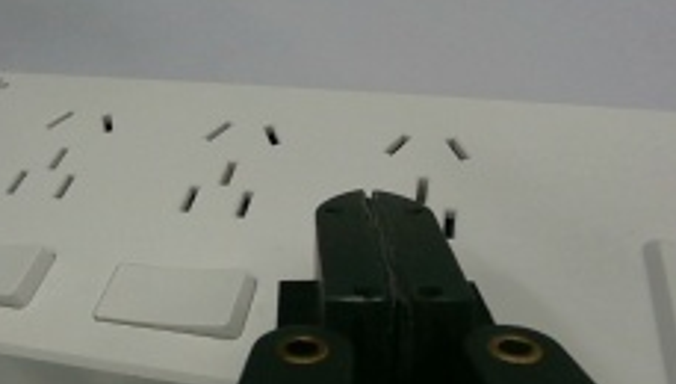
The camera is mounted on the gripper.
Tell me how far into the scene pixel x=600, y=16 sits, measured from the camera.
8.9 in.
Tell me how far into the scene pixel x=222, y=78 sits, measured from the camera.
8.4 in.
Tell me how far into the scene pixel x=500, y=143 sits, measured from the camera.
5.8 in.
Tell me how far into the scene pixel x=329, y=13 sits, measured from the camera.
9.4 in.
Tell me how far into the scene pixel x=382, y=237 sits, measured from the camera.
3.7 in.
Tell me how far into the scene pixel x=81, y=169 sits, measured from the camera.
5.8 in.
